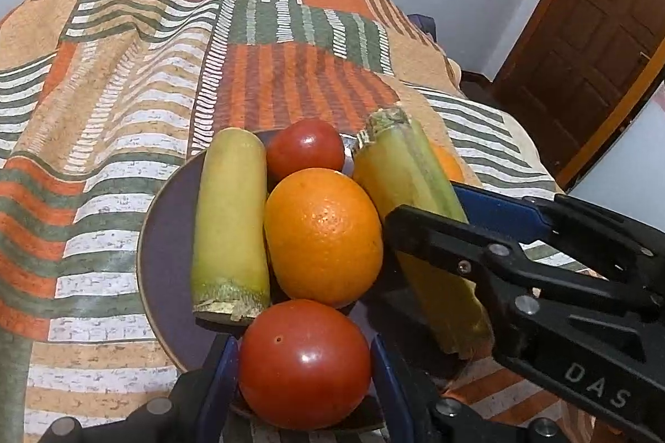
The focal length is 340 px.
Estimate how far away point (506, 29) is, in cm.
147.9
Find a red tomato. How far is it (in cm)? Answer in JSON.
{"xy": [304, 364], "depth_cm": 10.4}
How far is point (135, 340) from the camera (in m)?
0.145
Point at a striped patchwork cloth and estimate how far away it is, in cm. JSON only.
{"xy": [57, 147], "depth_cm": 18.5}
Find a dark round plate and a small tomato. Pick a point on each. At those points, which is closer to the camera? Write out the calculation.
Dark round plate: pixel (165, 252), depth ~ 15.7 cm
Small tomato: pixel (304, 147), depth ~ 18.3 cm
Compare the depths: 15.7 < 18.3
Closer: dark round plate
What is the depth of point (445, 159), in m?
0.174
